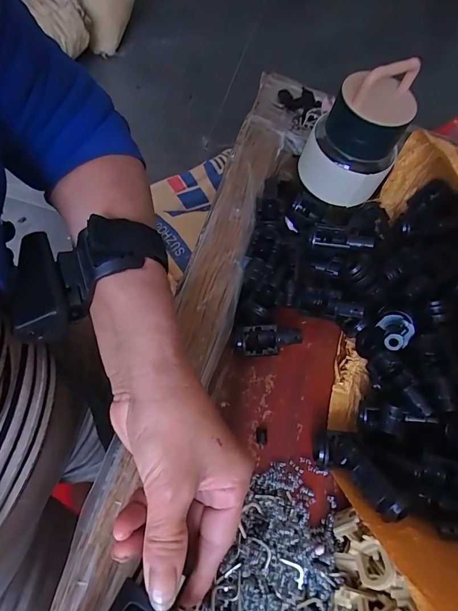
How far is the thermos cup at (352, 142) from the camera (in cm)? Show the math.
Opposite edges: (413, 57), (338, 207)
Real size ≈ 14.3 cm
Size in the image = sqrt((413 - 338)^2 + (207 - 57)^2) = 168 px
Focal length ≈ 360 px
Depth = focal length * real size / size in the image = 360 * 14.3 / 168 = 30.6 cm
